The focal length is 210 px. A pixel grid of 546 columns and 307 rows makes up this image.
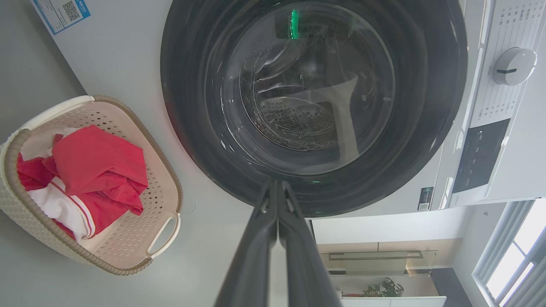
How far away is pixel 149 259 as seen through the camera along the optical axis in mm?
381

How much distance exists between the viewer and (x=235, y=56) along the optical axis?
0.340m

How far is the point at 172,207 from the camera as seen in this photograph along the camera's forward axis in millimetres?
456

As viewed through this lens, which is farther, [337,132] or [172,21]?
[337,132]

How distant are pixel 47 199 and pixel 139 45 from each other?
26.4 cm

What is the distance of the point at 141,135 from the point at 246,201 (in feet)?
0.773

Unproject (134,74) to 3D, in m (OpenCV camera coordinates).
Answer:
(-0.228, -0.150, 0.334)

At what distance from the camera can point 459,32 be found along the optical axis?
0.233 meters

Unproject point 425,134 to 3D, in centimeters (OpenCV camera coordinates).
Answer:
(22.2, -4.6, 29.9)

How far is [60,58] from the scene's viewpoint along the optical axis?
1.072 ft

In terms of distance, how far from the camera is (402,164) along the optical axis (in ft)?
1.091

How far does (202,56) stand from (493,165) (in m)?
0.543

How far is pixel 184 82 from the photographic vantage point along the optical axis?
0.315m

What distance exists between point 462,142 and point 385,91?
0.162m

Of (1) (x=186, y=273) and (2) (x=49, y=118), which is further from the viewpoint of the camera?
(1) (x=186, y=273)

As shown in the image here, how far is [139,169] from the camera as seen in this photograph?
1.235 ft

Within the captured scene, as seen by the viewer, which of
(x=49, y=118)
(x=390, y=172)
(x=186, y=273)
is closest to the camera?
(x=49, y=118)

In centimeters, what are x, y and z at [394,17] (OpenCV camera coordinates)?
(15.5, -19.1, 25.7)

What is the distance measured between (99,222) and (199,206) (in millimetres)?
183

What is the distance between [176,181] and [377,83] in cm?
41.9

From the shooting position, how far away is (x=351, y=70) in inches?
13.28

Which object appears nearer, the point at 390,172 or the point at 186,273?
the point at 390,172

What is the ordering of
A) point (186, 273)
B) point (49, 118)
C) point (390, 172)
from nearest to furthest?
point (49, 118), point (390, 172), point (186, 273)
